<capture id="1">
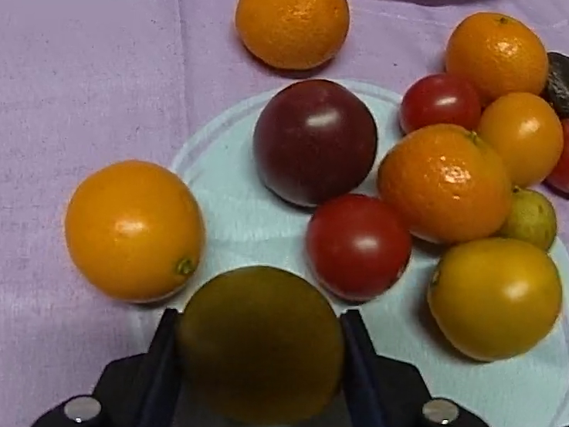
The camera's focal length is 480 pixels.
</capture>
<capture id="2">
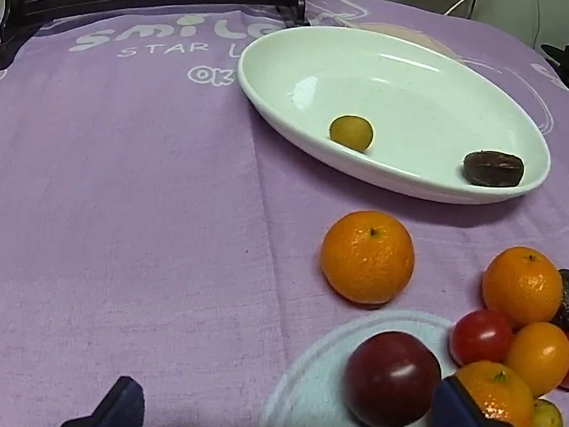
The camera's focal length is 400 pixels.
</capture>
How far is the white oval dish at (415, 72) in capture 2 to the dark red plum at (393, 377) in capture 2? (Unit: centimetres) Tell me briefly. Just about 32.7 centimetres.
